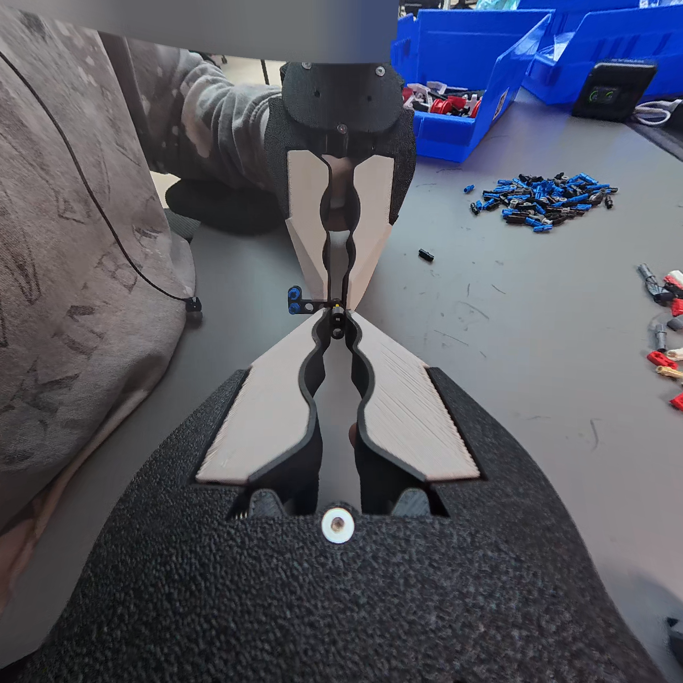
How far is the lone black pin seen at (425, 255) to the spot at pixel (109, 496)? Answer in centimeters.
29.6 centimeters.
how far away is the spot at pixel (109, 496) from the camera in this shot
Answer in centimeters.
16.9 centimeters.
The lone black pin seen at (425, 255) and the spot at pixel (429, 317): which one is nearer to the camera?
The spot at pixel (429, 317).
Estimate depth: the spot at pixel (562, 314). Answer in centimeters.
22.6 centimeters.
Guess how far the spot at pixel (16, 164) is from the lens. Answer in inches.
6.2 inches.
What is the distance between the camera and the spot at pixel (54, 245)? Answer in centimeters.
17.2 centimeters.
